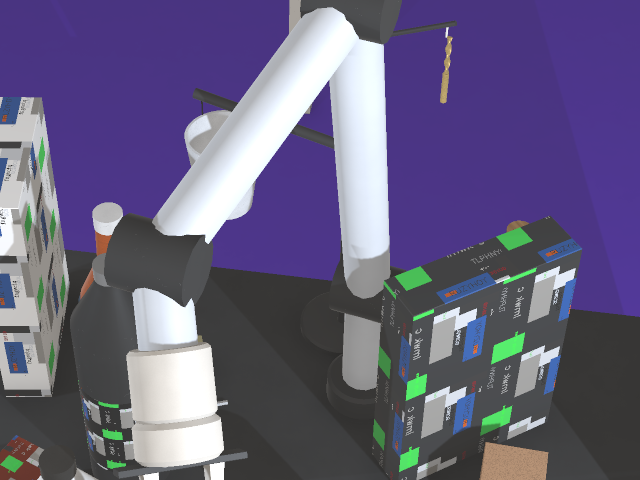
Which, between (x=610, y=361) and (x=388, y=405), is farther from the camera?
(x=610, y=361)

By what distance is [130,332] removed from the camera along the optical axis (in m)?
1.38

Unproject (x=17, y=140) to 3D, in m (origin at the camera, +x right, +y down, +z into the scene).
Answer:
(-0.318, -0.105, 1.508)

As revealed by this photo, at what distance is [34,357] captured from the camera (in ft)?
5.22

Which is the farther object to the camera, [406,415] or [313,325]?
[313,325]

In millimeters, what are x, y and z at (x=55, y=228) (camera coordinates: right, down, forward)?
(-306, -13, 1658)

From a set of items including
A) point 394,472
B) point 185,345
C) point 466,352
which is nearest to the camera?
point 185,345

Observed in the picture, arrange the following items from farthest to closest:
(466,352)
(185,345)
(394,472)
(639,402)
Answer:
(639,402), (394,472), (466,352), (185,345)

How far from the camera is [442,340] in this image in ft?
4.64

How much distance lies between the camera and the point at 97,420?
1.46m

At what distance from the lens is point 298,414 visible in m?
1.63

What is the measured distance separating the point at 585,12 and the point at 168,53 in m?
1.10

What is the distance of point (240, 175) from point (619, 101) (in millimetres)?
2513

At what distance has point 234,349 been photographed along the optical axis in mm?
1697

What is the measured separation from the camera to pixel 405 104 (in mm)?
3482

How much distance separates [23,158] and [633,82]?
236.0 cm

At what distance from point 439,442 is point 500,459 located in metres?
0.08

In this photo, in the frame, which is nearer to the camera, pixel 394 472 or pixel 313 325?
pixel 394 472

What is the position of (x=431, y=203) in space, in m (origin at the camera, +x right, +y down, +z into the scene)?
(0.251, -0.082, 3.229)

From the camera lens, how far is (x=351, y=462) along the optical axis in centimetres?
158.1

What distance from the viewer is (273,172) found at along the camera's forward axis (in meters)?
3.29

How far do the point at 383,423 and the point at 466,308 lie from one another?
0.645ft

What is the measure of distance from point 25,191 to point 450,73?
7.299ft
